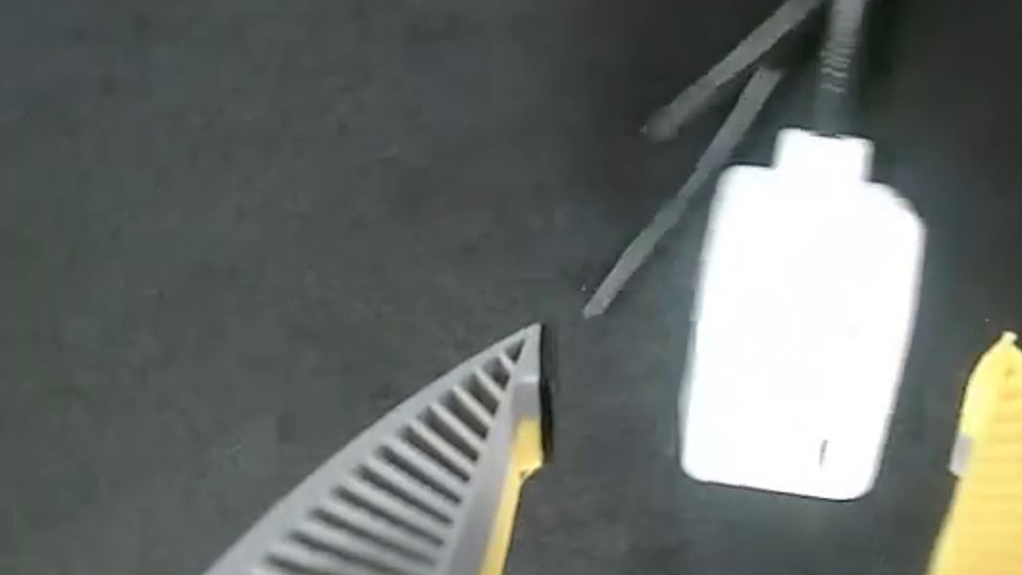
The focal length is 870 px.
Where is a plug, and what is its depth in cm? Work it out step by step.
Location: (815, 249)
Endpoints: (777, 492), (831, 136)
Size in the image = √((831 - 777)² + (492 - 136)²) = 360 px
Real size ≈ 5.6 cm
Depth = focal length · real size / size in the image = 870 · 5.6 / 360 = 13.5 cm
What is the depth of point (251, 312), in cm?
15.6
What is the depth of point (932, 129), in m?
0.139
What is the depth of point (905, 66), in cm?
13.7
